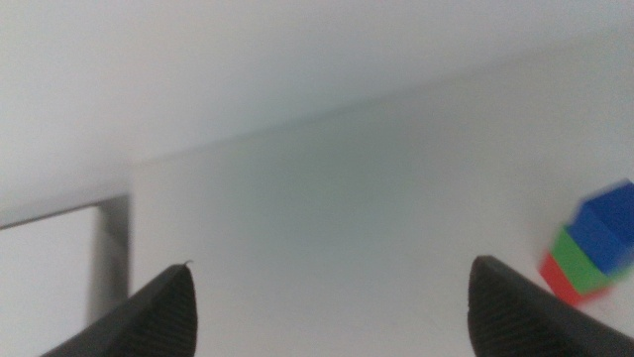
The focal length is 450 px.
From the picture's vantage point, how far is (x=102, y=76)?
22.39 inches

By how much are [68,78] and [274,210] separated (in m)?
0.305

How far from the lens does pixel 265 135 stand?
689 millimetres

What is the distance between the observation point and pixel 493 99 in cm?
64.9

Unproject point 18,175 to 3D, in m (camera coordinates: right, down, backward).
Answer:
(-0.448, -0.008, -0.665)

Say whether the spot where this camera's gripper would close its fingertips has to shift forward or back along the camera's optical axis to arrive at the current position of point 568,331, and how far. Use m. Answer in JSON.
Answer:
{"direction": "back", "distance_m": 0.041}

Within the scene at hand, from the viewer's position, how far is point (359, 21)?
1.931ft

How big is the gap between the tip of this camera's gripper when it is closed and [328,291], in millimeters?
417

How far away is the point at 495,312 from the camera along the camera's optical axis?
0.331ft

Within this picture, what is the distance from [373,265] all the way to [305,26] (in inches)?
12.31

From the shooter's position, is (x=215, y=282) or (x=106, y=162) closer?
(x=215, y=282)

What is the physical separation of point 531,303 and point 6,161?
29.02 inches

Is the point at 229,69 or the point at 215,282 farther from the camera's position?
the point at 229,69

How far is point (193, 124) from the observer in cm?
66.3

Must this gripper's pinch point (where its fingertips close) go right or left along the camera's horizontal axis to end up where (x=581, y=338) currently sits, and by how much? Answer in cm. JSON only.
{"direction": "right", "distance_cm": 4.0}

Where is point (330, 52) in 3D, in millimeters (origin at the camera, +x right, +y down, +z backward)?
(12, -177, -616)

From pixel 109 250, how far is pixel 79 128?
6.93 inches

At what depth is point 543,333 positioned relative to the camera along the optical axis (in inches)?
3.23

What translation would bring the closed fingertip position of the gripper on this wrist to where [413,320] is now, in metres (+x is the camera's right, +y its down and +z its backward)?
(0.096, 0.123, -0.368)

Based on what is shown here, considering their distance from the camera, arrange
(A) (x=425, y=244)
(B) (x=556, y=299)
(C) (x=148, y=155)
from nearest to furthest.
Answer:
(B) (x=556, y=299)
(A) (x=425, y=244)
(C) (x=148, y=155)

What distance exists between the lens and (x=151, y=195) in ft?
2.164

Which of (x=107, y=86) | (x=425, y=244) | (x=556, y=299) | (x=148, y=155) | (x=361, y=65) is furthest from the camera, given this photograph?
(x=148, y=155)

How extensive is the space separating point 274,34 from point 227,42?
6.1cm

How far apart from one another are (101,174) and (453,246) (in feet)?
1.750

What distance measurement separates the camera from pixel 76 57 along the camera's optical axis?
54.0cm

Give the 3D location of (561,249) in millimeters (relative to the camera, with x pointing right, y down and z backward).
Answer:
(230, 66, -434)

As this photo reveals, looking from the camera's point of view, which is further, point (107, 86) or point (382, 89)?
point (382, 89)
